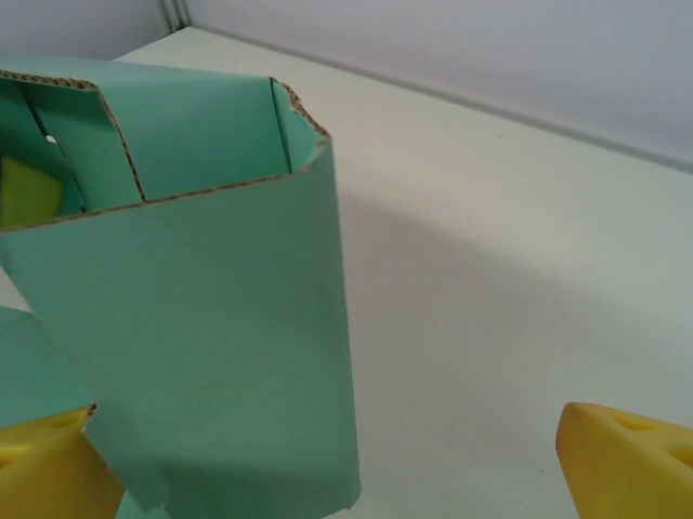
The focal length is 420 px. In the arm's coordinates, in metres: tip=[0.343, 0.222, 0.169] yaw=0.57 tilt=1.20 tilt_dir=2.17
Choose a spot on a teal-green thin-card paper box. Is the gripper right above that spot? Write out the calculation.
Teal-green thin-card paper box: pixel (181, 280)
Going straight down, the gripper lands: below the image
Error right in the image ≈ -0.023 m
Error up in the image ≈ 0.004 m
Image right, in the arm's axes = (cos(yaw), sin(yaw)) = (cos(0.57), sin(0.57)) = (0.842, 0.540)
Image up, in the arm's axes = (-sin(yaw), cos(yaw)) = (-0.540, 0.842)
Move = error right · image right + error up · image up = -0.023 · (0.842, 0.540) + 0.004 · (-0.540, 0.842) = (-0.022, -0.009) m
Goal = tip + move = (0.343, 0.222) + (-0.022, -0.009) = (0.321, 0.213) m
Length of the move = √((-0.022)² + (-0.009)²) = 0.024 m
Lined up (within 0.02 m)? 0.024 ≥ 0.02, so no
